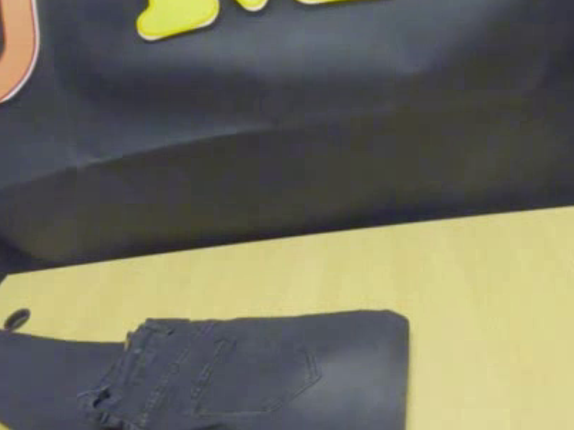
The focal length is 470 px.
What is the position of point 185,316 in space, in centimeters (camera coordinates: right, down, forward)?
(-13.1, 14.1, 55.5)

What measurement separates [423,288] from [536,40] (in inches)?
14.87

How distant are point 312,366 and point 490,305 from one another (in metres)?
0.212

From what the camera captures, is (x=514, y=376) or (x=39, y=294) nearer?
(x=514, y=376)

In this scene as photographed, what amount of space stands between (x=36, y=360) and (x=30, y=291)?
10.12 inches

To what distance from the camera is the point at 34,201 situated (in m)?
0.690

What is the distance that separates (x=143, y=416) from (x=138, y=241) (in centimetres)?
41.2

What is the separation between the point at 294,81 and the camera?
54.7cm

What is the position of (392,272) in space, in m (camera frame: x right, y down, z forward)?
(0.128, 0.079, 0.543)

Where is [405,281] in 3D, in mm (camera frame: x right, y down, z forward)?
(139, 88, 521)

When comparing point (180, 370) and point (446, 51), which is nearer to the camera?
point (180, 370)

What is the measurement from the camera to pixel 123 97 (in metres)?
0.600

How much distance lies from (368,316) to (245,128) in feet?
1.045

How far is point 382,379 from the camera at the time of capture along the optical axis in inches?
14.08

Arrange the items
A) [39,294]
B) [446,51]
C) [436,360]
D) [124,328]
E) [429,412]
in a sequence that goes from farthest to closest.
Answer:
[39,294]
[124,328]
[446,51]
[436,360]
[429,412]

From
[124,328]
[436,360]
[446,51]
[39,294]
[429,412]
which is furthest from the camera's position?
[39,294]

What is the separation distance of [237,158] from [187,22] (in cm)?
22.3

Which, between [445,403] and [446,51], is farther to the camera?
[446,51]

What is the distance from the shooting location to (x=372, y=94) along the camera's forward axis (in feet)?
1.768

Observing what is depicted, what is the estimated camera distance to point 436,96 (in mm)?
529

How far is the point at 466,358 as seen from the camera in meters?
0.388

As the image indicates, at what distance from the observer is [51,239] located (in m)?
0.732

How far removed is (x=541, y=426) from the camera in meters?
0.291
